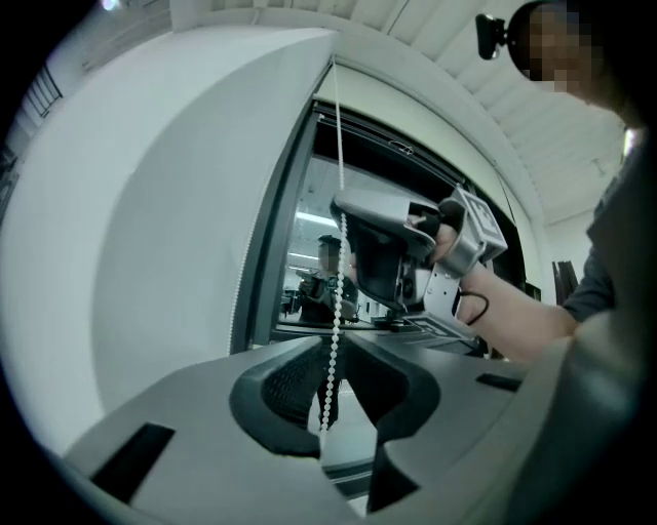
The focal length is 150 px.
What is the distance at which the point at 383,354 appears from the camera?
2.85 inches

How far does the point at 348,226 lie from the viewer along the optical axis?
16.3cm

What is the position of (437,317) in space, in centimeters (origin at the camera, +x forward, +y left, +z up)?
(11.1, -9.2, -4.8)

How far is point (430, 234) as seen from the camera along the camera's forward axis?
12.8 centimetres

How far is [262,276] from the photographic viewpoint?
29.5 centimetres

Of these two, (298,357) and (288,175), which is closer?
(298,357)

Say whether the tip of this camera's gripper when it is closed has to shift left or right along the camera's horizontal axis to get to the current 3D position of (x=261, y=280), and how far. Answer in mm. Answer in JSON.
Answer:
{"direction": "left", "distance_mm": 143}

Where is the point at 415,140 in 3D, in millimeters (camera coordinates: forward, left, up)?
(527, -377, 525)

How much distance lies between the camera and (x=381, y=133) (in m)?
0.49

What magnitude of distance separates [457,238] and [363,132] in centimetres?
60.9

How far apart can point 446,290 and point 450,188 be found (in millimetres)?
835

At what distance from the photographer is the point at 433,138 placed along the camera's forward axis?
0.56 m

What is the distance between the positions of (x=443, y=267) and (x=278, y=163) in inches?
14.92

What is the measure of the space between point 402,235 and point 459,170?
885 millimetres

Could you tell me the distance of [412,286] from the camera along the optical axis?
0.13m

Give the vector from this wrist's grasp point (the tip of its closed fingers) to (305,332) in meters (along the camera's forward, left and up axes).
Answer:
(0.210, 0.060, -0.106)

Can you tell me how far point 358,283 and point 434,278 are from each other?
7.7cm

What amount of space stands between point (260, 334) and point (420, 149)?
88.3cm

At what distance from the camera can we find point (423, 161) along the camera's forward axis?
0.56 metres

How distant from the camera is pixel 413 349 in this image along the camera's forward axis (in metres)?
0.07

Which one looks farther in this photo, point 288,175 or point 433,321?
point 288,175

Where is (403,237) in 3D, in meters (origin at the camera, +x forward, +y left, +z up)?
(0.136, -0.070, 0.022)

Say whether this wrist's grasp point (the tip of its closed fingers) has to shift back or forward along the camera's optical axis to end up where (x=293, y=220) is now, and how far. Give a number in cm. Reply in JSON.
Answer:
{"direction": "forward", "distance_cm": 23.1}

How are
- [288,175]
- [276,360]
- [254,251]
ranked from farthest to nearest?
[288,175] → [254,251] → [276,360]

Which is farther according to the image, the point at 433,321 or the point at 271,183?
the point at 271,183

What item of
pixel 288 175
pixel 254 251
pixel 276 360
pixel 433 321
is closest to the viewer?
pixel 276 360

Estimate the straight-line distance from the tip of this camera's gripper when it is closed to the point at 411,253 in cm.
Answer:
10.2
